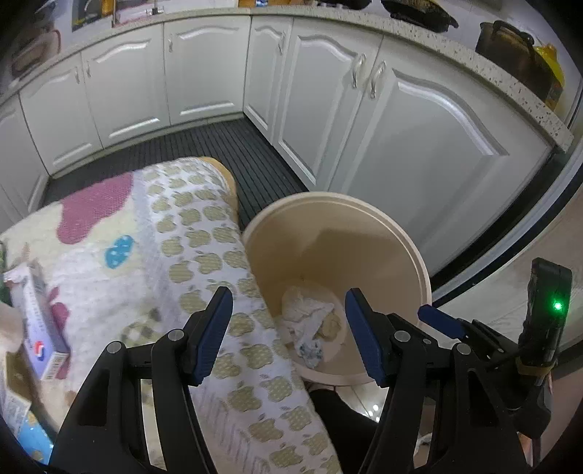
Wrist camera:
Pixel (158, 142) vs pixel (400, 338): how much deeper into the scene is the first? About 39.2 inches
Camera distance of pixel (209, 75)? About 37.8 inches
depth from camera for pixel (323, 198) About 13.0 inches
